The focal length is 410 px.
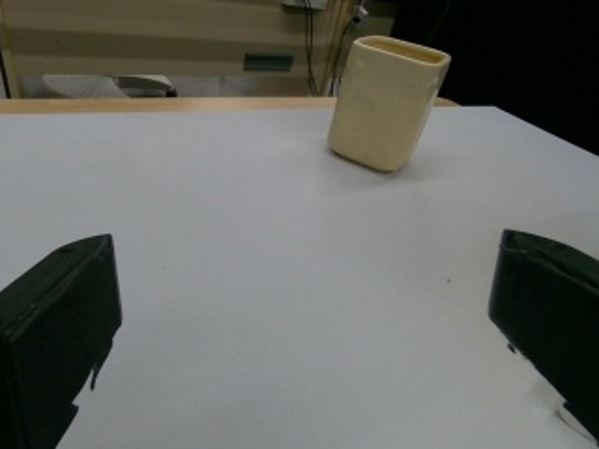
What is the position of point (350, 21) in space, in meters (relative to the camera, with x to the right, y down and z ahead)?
(0.200, -0.806, 1.631)

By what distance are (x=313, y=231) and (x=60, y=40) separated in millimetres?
1299

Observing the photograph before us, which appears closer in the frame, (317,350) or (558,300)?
(558,300)

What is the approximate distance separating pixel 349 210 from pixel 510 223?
153mm

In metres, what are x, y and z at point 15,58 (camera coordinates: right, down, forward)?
(-0.865, -0.506, 1.157)

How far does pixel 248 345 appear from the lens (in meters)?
0.214

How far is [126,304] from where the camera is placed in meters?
0.217

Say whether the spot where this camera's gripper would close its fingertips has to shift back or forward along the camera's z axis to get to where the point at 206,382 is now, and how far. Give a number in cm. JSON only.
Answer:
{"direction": "forward", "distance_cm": 7.7}

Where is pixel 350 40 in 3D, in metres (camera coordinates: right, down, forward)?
(0.205, -0.750, 1.674)

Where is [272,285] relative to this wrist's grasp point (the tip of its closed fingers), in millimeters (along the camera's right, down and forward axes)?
(-17, 31, 140)

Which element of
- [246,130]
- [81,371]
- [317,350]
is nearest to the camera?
[81,371]

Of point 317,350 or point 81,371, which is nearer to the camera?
point 81,371

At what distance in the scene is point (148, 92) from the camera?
6.406 ft

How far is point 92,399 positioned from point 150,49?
1428 mm

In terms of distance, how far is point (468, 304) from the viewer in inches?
11.06

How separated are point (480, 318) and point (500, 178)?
247mm

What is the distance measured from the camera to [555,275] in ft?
0.256

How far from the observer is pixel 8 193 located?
0.270 m

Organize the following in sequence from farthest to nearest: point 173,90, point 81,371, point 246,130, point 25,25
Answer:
point 173,90, point 25,25, point 246,130, point 81,371

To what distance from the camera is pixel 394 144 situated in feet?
1.287

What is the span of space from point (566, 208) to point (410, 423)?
339 mm

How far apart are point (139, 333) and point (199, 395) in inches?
1.85

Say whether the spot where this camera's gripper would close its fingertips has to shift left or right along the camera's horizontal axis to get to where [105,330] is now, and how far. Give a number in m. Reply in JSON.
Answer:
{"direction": "left", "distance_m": 0.038}

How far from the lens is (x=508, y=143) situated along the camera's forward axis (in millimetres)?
569

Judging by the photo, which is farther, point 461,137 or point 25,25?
point 25,25

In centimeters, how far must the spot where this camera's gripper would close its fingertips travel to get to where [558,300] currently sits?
6.0

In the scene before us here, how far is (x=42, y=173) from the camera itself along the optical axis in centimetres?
29.7
